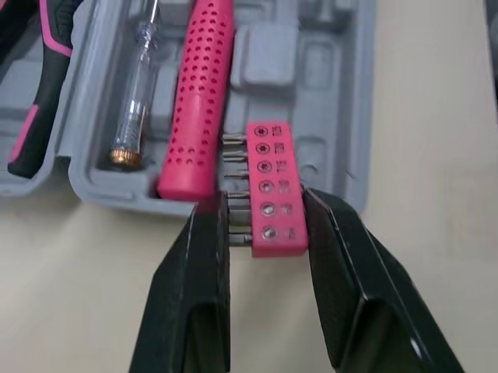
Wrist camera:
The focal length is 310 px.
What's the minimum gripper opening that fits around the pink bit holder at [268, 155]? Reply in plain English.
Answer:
The real-world width of the pink bit holder at [268, 155] is close to 17 mm.
